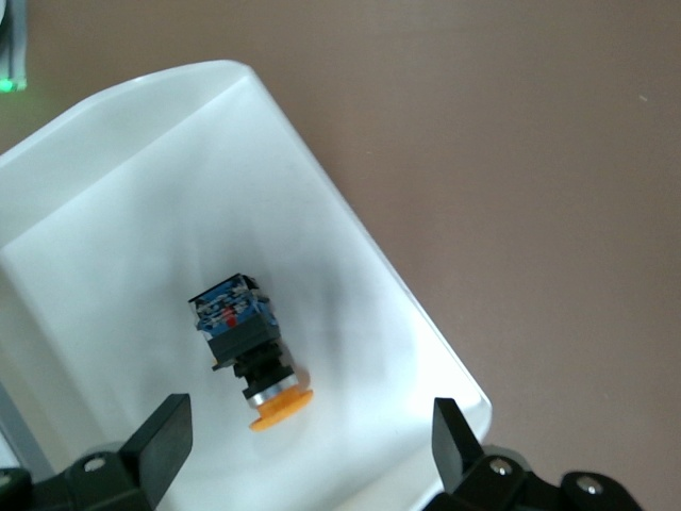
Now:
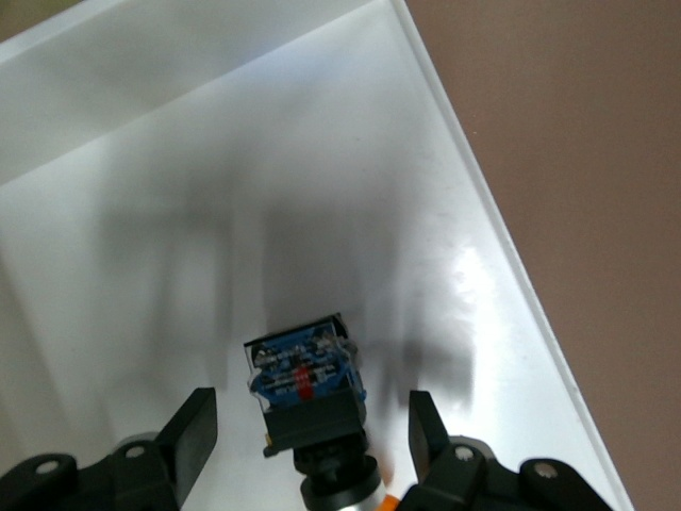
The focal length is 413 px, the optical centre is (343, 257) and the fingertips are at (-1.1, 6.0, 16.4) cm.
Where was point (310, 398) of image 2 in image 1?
[234, 325]
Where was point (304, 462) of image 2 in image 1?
[239, 368]
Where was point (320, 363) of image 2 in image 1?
[237, 301]
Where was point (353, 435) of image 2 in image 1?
[266, 343]
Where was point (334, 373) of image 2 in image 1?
[247, 305]
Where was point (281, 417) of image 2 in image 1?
[218, 341]
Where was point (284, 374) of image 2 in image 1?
[216, 313]
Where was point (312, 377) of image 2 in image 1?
[233, 311]
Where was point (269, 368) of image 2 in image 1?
[206, 312]
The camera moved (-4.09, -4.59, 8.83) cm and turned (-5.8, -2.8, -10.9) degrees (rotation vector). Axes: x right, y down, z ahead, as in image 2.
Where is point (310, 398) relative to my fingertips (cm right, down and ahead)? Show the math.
In image 1: (234, 325)
Lens distortion: small
With the camera's turn undone = (234, 325) rotated by (5.8, 2.8, 10.9) degrees = (249, 263)
Shift in y = 263 - 398 = -135 px
Pixels from centre = 263 - 257 = 6 px
Depth = (focal length × move down - pixels from centre × move ahead) / shift = (413 × (-4.59) - 6 × 8.83) / (-135) = (-1895.67 - 52.98) / (-135) = -1948.65 / (-135) = 14.4 cm
Right of the camera = (x - centre x) × depth / focal length = (310 - 343) × 14.4 / 413 = -1.2 cm
Down from the camera = (y - centre y) × depth / focal length = (398 - 257) × 14.4 / 413 = 4.9 cm
Offset = (right, down, depth) - fingertips = (-1.2, 4.9, 14.4) - (-1.1, 6.0, 16.4) = (-0.1, -1.1, -2.0) cm
Between the fingers? maybe
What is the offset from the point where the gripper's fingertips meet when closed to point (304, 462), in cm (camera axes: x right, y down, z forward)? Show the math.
In image 1: (239, 368)
Lens distortion: small
With the camera's turn undone = (239, 368) rotated by (5.8, 2.8, 10.9) degrees = (247, 304)
Shift in y = 304 - 462 = -158 px
Pixels from centre = 304 - 257 = 47 px
Depth = (focal length × move down - pixels from centre × move ahead) / shift = (413 × (-4.59) - 47 × 8.83) / (-158) = (-1895.67 - 415.01) / (-158) = -2310.68 / (-158) = 14.6 cm
Right of the camera = (x - centre x) × depth / focal length = (304 - 343) × 14.6 / 413 = -1.4 cm
Down from the camera = (y - centre y) × depth / focal length = (462 - 257) × 14.6 / 413 = 7.2 cm
Offset = (right, down, depth) - fingertips = (-1.4, 7.2, 14.6) - (-1.1, 6.0, 16.4) = (-0.3, 1.2, -1.8) cm
Between the fingers? maybe
